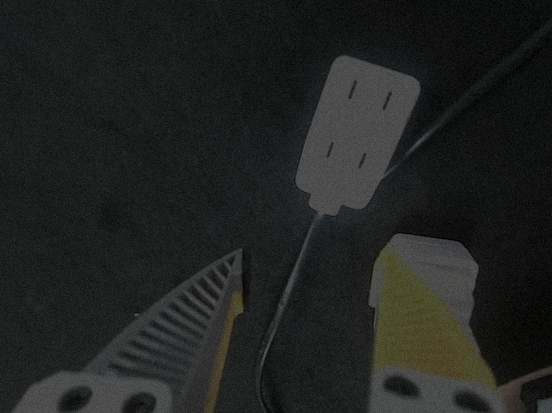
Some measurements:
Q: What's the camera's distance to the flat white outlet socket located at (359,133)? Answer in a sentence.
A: From the look of it, the flat white outlet socket located at (359,133) is 138 millimeters from the camera.
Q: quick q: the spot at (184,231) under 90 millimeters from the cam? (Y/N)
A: N
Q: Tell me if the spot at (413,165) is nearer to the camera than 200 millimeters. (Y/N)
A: Y
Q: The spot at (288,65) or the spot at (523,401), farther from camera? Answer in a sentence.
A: Ranking the spot at (288,65) and the spot at (523,401) by depth, the farther comes out as the spot at (523,401).
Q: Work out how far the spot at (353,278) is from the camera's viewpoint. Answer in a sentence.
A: The estimated depth of the spot at (353,278) from the camera is 174 millimeters.
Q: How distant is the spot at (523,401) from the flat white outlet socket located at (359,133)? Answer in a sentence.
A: The direct distance between the flat white outlet socket located at (359,133) and the spot at (523,401) works out to 148 millimeters.
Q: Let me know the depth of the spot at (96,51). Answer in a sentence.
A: The spot at (96,51) has a depth from the camera of 161 millimeters.
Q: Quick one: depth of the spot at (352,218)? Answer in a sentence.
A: In camera coordinates, the spot at (352,218) has a depth of 165 millimeters.
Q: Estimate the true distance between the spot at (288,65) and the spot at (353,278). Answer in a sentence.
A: The estimated distance from the spot at (353,278) to the spot at (288,65) is 94 millimeters.
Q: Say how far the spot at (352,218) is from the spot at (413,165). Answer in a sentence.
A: The vector from the spot at (352,218) to the spot at (413,165) has a length of 32 millimeters.
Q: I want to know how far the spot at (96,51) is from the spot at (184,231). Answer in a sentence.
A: As the crow flies, the spot at (96,51) to the spot at (184,231) is 83 millimeters.
